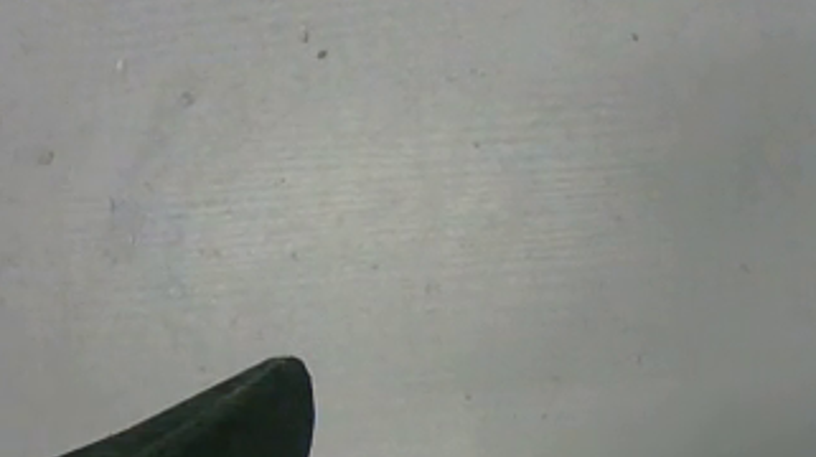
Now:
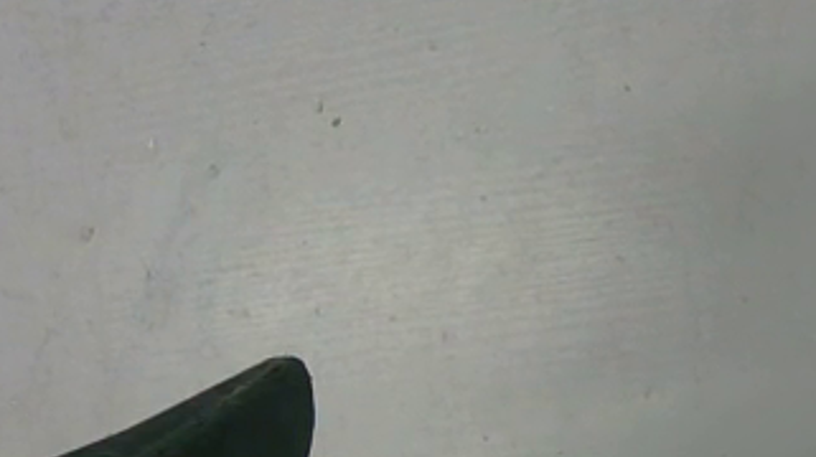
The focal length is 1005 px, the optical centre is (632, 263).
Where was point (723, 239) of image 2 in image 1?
[726, 203]
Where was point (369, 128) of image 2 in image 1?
[358, 62]
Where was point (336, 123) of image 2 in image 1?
[322, 55]
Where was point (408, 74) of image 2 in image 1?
[401, 8]
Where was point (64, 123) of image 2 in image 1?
[26, 36]
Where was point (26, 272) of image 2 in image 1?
out of view
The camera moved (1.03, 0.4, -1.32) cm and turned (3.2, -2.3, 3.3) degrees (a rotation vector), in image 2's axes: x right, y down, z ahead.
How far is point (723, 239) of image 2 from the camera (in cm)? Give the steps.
Match in image 1: (726, 203)
Lens distortion: small
Corrected for the turn = (726, 203) rotated by (-3.2, 2.3, -3.3) degrees = (765, 253)
Shift in x = 765 - 723 = 42 px
Pixels from centre = 765 - 632 = 133 px
Depth = (focal length * move right - pixels from centre * move ahead) / shift = (1005 * 1.03 - 133 * (-1.32)) / 42 = (1035.15 - (-175.56)) / 42 = 1210.71 / 42 = 28.8 cm
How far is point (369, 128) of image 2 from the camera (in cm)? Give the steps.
Match in image 1: (358, 62)
Lens distortion: small
Corrected for the turn = (358, 62) rotated by (-3.2, 2.3, -3.3) degrees = (394, 136)
Shift in x = 394 - 369 = 25 px
Pixels from centre = 394 - 632 = -238 px
Depth = (focal length * move right - pixels from centre * move ahead) / shift = (1005 * 1.03 - (-238) * (-1.32)) / 25 = (1035.15 - 314.16) / 25 = 720.99 / 25 = 28.8 cm
